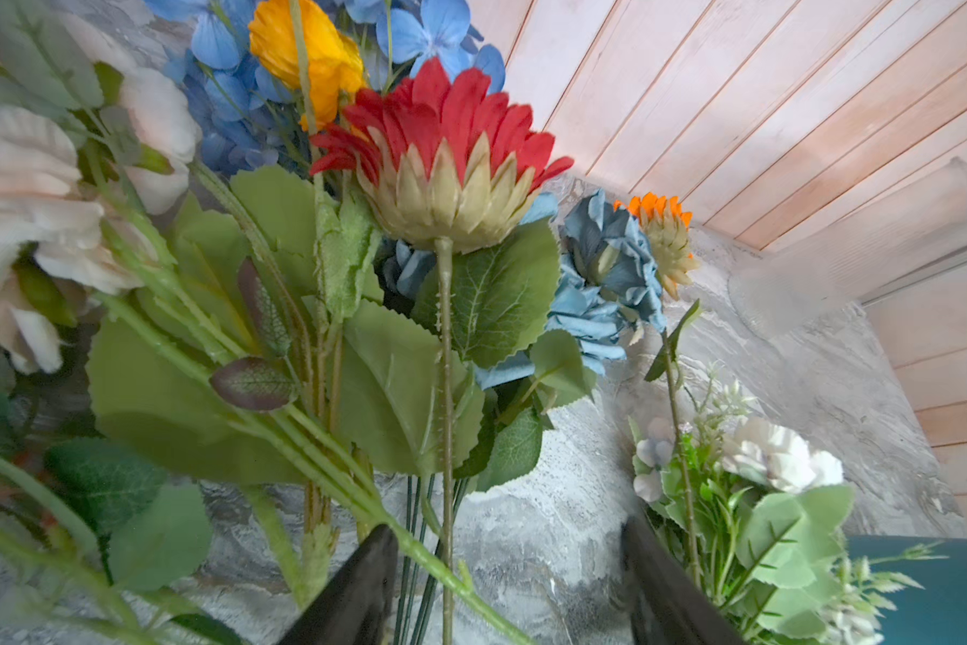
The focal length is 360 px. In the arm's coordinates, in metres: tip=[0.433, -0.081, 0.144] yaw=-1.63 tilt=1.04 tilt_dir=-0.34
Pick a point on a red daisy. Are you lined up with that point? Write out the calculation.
Red daisy: at (441, 154)
Where the gripper would land if lowered straight down: (432, 546)
Gap right in the picture ≈ -0.030 m (as if seen from straight overhead; perspective puts the point's pixel right of the landing spot)
Gap up in the picture ≈ 0.107 m
Picture right, in the arm's axes = (cos(yaw), sin(yaw)) = (cos(-1.63), sin(-1.63)) = (-0.059, -0.998)
Picture up, in the arm's axes = (-sin(yaw), cos(yaw)) = (0.998, -0.059)
Move = gap right × picture right + gap up × picture up = -0.030 × (-0.059, -0.998) + 0.107 × (0.998, -0.059) = (0.109, 0.024) m
New position = tip + move = (0.433, -0.081) + (0.109, 0.024) = (0.542, -0.057) m
Length of the move = √(0.109² + 0.024²) = 0.112 m
Lined up (within 0.02 m)? 0.112 ≥ 0.02, so no
